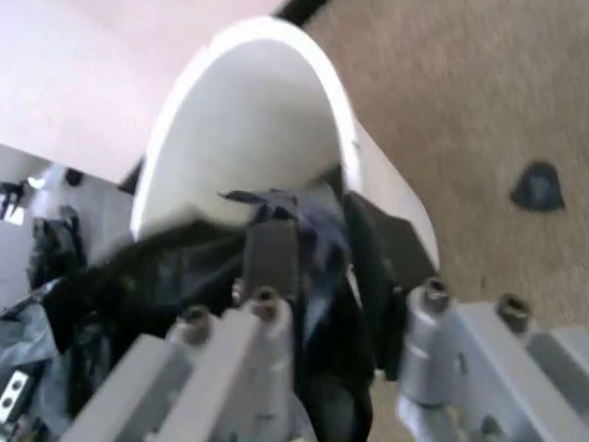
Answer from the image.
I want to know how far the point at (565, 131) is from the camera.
37.2 cm
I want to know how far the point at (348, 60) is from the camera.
55.2 cm
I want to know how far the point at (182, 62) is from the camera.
63.3 cm
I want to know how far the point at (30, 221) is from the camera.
122.5 cm
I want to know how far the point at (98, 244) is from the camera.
100.8 cm
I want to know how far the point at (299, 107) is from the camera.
36.7 cm
